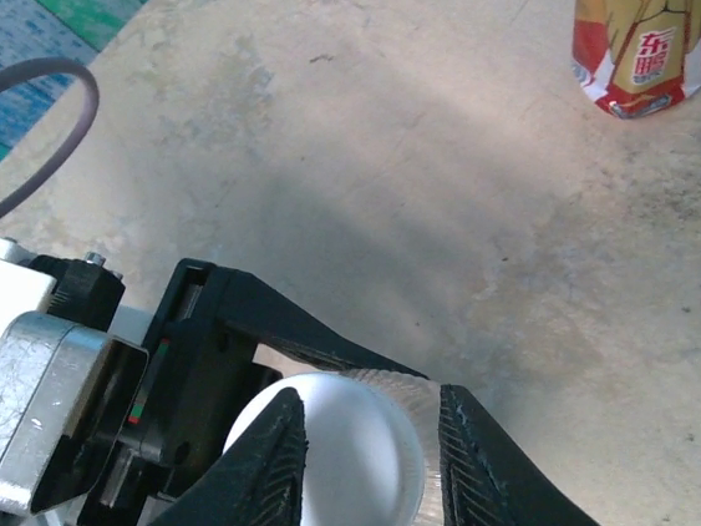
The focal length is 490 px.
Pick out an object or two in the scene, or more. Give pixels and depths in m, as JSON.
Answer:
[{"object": "white cap", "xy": [339, 443], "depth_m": 0.108}]

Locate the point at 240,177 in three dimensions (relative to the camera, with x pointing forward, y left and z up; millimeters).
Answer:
(403, 90, 70)

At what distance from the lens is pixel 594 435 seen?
0.839 ft

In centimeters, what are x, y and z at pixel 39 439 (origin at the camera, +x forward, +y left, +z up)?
(11.5, 7.1, -4.0)

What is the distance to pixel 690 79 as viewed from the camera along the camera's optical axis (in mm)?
265

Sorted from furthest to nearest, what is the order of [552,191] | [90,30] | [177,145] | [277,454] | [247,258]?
[90,30], [177,145], [247,258], [552,191], [277,454]

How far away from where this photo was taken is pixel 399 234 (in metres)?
0.334

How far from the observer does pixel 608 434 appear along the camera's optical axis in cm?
25.4

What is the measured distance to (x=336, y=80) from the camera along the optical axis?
396mm

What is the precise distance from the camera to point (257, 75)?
0.433 metres

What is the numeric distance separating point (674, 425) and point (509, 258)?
122 mm

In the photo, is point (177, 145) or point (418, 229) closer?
point (418, 229)

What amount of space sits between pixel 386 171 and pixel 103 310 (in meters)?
0.243

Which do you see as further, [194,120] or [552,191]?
[194,120]

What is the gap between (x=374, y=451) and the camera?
4.20 inches

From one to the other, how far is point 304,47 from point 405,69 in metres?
0.103

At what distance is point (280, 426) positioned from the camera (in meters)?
0.077

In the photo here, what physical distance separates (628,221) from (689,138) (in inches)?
2.48
